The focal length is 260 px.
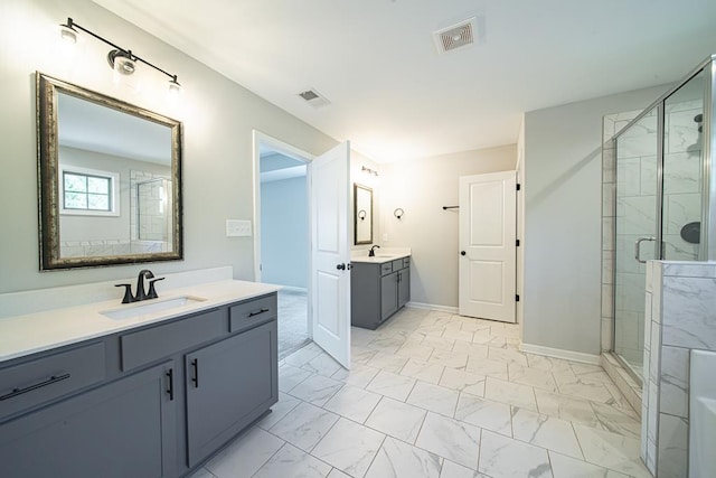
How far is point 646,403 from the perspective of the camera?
1446mm

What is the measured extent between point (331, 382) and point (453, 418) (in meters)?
0.96

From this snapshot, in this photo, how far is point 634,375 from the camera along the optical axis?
198 centimetres

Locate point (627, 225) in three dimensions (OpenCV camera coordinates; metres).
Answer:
(2.35, -0.12, 2.29)

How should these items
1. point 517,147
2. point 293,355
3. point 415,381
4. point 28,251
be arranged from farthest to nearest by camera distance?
1. point 517,147
2. point 293,355
3. point 415,381
4. point 28,251

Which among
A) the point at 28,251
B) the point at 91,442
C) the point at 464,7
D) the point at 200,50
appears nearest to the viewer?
the point at 91,442

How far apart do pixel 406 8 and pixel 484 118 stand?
1771 millimetres

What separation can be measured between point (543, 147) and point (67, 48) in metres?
3.54

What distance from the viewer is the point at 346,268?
92.7 inches

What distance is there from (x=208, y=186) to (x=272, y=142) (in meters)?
0.79

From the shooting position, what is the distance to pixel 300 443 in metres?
1.54

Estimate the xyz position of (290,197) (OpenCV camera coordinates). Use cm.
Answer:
(-143, -87, 556)

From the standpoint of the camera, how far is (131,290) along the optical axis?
1494mm

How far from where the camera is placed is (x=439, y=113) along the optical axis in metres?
2.73

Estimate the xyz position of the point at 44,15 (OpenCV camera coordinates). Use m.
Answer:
(-1.49, -1.06, 1.25)

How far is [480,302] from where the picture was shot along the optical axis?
148 inches

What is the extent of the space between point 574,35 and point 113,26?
2734 mm

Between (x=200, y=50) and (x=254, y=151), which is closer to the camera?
(x=200, y=50)

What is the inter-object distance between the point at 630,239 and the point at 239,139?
3404 mm

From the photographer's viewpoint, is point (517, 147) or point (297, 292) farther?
point (297, 292)

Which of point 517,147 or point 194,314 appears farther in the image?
point 517,147

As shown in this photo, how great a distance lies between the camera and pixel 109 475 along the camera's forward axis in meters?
1.03

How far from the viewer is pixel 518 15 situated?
4.95 ft
